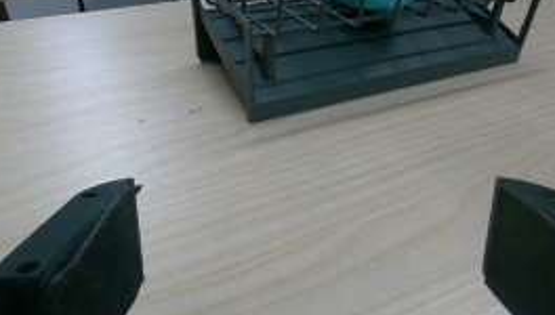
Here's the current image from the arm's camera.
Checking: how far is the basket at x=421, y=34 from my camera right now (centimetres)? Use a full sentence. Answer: The image puts the basket at x=421, y=34 at a depth of 33.8 cm.
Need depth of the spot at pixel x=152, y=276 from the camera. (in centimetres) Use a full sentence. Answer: From the lens, the spot at pixel x=152, y=276 is about 18.3 cm away.
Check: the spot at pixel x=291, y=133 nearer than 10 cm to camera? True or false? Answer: False.
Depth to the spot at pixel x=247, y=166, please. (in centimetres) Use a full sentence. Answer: From the viewpoint of this photo, the spot at pixel x=247, y=166 is 24.2 cm away.
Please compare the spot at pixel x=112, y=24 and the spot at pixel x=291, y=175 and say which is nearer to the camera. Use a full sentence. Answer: Out of the spot at pixel x=112, y=24 and the spot at pixel x=291, y=175, closest to the camera is the spot at pixel x=291, y=175.
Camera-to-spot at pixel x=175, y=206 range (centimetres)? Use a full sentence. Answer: The z-distance from the camera to the spot at pixel x=175, y=206 is 21.5 cm.
